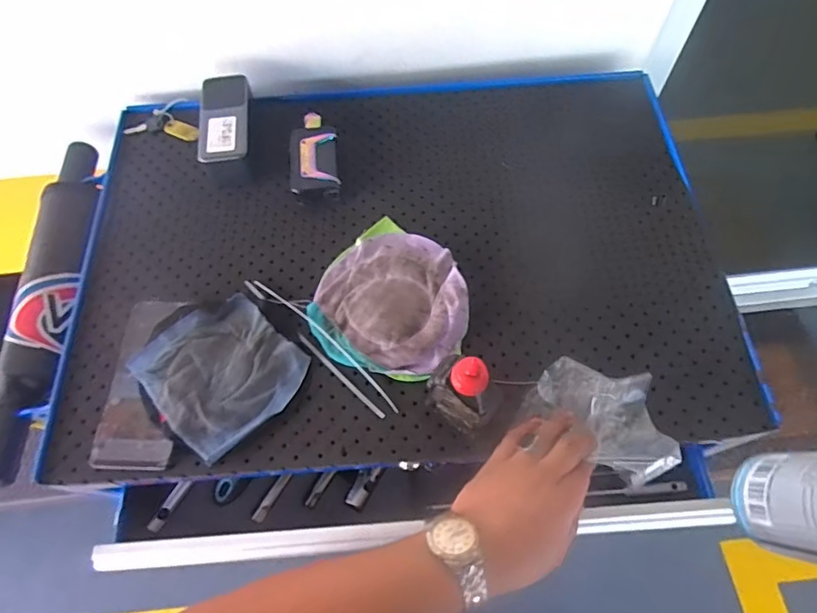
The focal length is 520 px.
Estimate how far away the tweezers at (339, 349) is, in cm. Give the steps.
Edges: (247, 280), (397, 407)
Actual span parallel to the image plane ≈ 19.7 cm
Span in the image = √((397 - 247)² + (407 - 280)²) = 197 px
Depth = focal length × actual span / span in the image = 520 × 19.7 / 197 = 52.0 cm
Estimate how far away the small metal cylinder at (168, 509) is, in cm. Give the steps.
Edges: (187, 480), (150, 531)
Actual span parallel to the image plane ≈ 6.7 cm
Span in the image = √((187 - 150)² + (531 - 480)²) = 63 px
Depth = focal length × actual span / span in the image = 520 × 6.7 / 63 = 55.3 cm
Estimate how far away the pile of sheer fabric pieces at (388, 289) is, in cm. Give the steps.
Edges: (343, 250), (458, 354)
Actual span parallel to the image plane ≈ 15.7 cm
Span in the image = √((458 - 343)² + (354 - 250)²) = 155 px
Depth = focal length × actual span / span in the image = 520 × 15.7 / 155 = 52.7 cm
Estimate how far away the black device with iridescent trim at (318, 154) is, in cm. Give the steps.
Edges: (313, 112), (314, 196)
Actual span parallel to the image plane ≈ 9.7 cm
Span in the image = √((314 - 313)² + (196 - 112)²) = 84 px
Depth = focal length × actual span / span in the image = 520 × 9.7 / 84 = 60.0 cm
